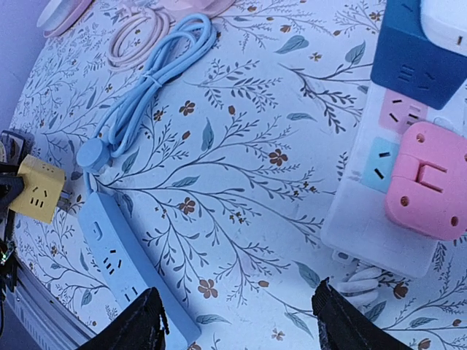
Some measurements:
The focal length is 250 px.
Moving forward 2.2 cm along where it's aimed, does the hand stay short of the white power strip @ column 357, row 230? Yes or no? Yes
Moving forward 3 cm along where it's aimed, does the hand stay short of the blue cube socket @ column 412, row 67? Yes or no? Yes
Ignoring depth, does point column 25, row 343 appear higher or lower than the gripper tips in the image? In the image, point column 25, row 343 appears lower than the gripper tips.
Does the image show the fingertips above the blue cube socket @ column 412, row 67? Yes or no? No.
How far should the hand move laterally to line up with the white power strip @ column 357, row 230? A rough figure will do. Around 0.07 m right.
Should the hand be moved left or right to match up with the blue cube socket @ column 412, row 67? Right, I think.
